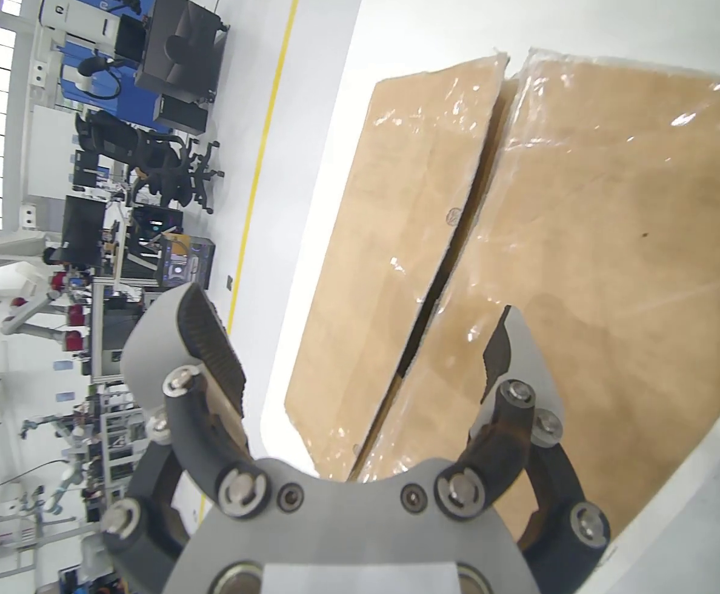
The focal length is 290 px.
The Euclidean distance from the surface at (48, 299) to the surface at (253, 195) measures two hundred fifty-nine centimetres.
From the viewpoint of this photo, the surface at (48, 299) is two hundred seventy-one centimetres away.
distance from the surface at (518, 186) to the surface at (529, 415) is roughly eleven centimetres
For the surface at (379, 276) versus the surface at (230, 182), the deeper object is the surface at (230, 182).
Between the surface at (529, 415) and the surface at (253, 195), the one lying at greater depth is the surface at (253, 195).
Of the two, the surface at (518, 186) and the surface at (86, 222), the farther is the surface at (86, 222).
